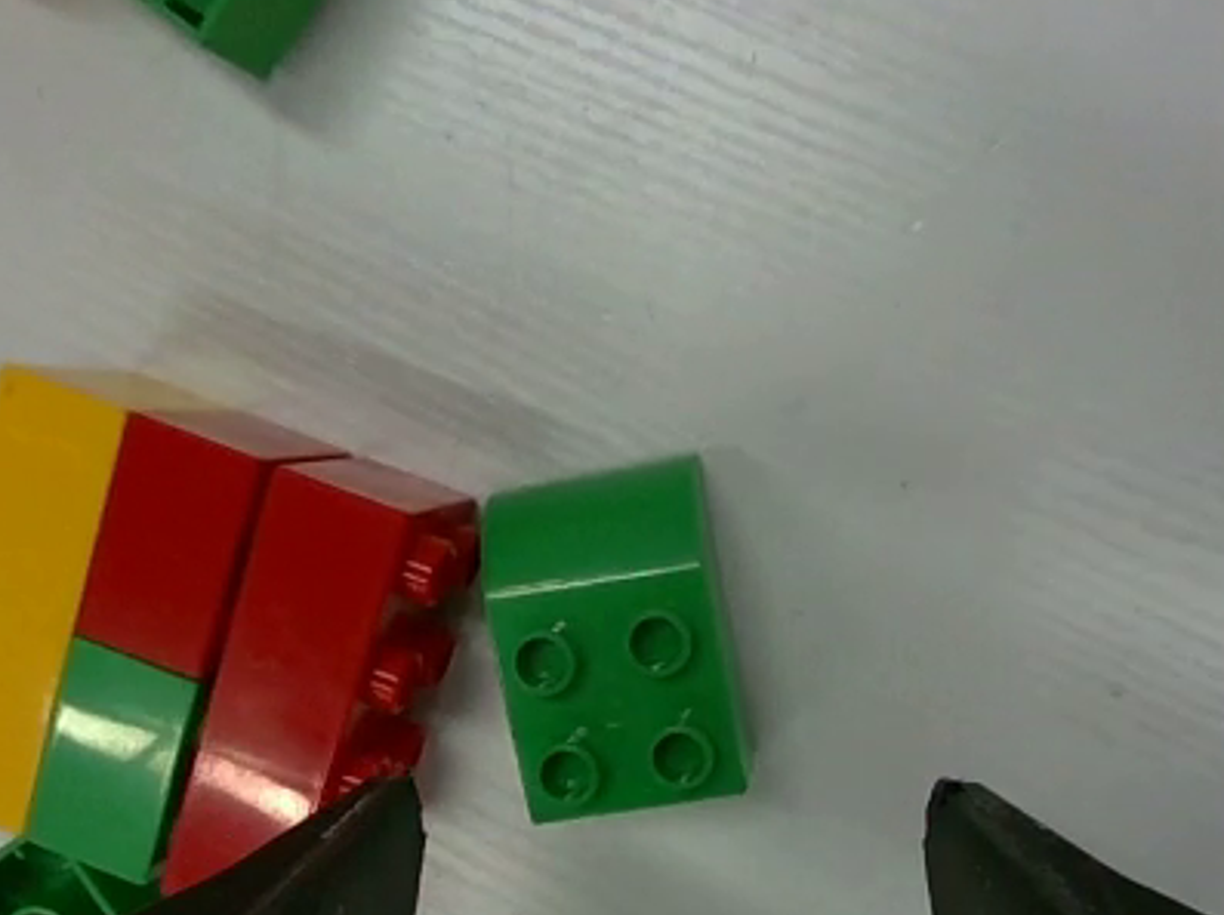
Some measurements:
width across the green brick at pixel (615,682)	3.1 cm
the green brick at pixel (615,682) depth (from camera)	16.6 cm
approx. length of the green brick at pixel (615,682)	4.8 cm
